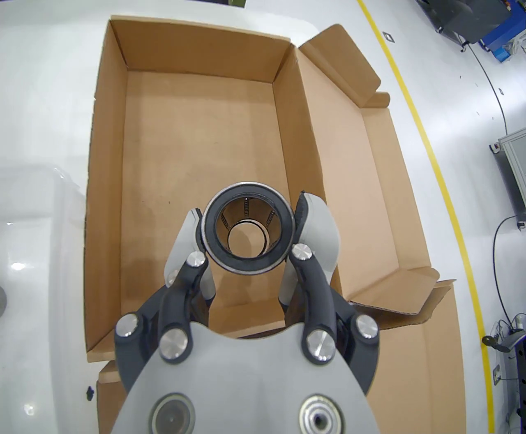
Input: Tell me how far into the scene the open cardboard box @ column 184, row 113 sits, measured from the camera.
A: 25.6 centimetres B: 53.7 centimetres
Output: A
